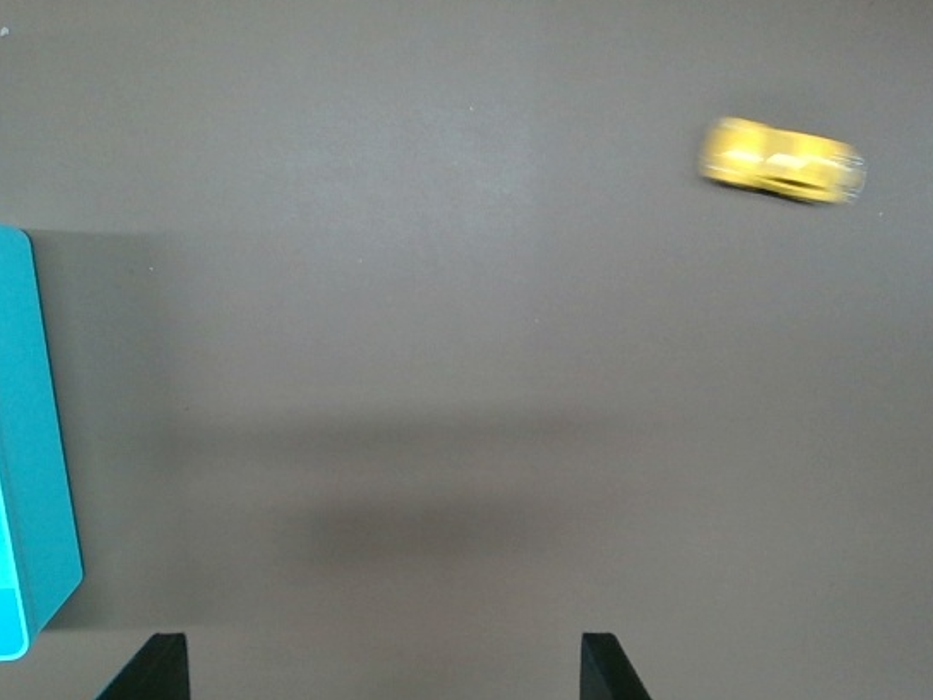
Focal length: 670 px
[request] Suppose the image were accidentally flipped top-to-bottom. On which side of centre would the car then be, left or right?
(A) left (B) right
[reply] B
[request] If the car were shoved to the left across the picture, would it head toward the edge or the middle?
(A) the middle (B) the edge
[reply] A
